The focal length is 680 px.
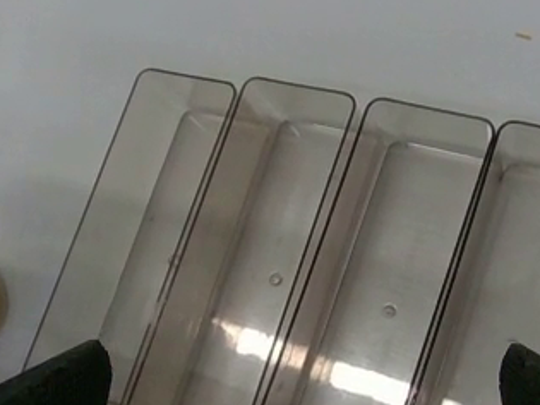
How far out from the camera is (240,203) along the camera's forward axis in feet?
1.579

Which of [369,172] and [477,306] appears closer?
[477,306]

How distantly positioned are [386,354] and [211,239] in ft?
0.478

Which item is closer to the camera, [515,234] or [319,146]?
[515,234]

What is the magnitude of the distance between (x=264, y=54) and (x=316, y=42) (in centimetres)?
4.0

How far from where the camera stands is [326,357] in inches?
16.67

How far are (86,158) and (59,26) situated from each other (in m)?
0.130

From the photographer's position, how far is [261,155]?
48.8cm

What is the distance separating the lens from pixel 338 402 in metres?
0.411

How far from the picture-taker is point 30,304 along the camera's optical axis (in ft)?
1.695

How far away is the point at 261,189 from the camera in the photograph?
47.9 centimetres

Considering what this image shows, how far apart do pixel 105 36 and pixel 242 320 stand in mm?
270

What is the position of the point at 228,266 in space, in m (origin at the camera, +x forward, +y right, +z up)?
(0.469, -0.028, -0.045)

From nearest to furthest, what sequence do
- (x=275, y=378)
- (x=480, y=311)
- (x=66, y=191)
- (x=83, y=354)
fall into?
(x=83, y=354) → (x=480, y=311) → (x=275, y=378) → (x=66, y=191)

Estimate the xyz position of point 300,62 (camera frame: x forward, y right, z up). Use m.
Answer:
(0.500, 0.023, 0.100)

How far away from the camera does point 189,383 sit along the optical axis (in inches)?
17.76

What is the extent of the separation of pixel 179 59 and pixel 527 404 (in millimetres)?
460

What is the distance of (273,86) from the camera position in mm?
442

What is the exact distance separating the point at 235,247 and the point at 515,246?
0.187m

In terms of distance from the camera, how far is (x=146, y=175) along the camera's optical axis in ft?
1.694

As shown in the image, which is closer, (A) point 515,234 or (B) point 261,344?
(A) point 515,234

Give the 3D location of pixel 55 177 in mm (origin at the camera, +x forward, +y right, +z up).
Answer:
(546, -167, 18)

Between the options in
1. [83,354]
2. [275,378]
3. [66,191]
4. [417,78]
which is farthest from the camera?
[66,191]
